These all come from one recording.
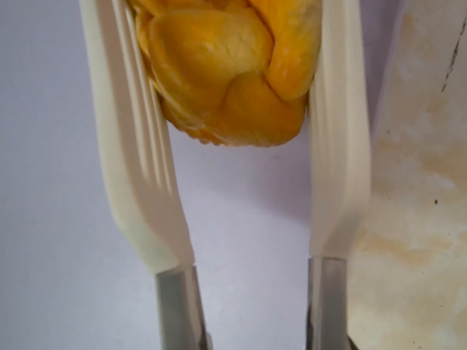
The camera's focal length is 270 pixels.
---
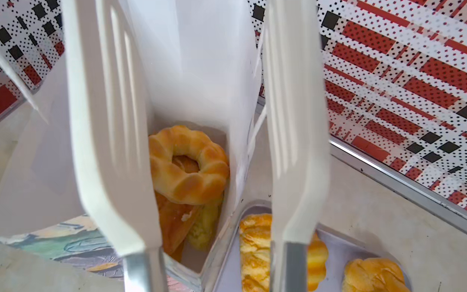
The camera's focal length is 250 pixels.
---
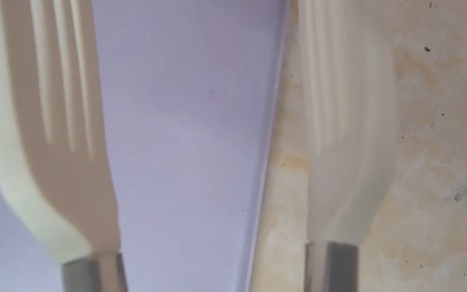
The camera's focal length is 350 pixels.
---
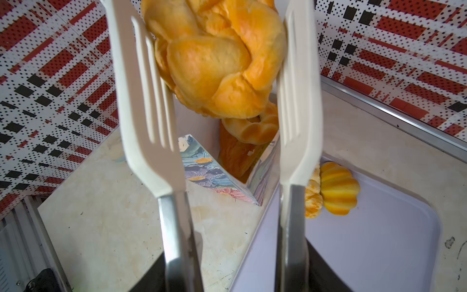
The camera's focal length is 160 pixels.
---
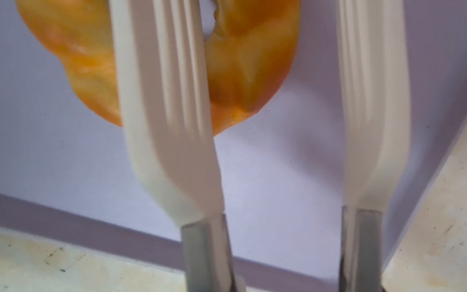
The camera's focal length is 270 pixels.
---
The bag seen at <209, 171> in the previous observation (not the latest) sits 19.8 centimeters from the camera.
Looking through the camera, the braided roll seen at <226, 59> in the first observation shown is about 7.5 centimeters away.
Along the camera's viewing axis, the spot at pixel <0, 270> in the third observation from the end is 22.2 centimeters out.
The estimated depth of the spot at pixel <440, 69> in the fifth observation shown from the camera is 11.7 centimeters.
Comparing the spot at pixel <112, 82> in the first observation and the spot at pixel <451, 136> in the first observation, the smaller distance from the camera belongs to the spot at pixel <112, 82> in the first observation.
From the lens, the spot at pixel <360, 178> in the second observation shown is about 45.6 centimeters away.
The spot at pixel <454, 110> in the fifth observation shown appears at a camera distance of 12.1 centimeters.
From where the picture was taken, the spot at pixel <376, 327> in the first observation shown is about 15.4 centimeters away.
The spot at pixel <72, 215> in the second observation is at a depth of 11.5 centimeters.
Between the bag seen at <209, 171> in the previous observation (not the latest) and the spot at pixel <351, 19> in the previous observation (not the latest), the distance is 39.1 centimeters.
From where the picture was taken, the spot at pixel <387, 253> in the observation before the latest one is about 28.1 centimeters away.
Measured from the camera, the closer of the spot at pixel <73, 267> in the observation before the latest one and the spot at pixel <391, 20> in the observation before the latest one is the spot at pixel <391, 20> in the observation before the latest one.
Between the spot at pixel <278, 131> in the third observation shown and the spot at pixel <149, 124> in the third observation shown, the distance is 9.3 centimeters.
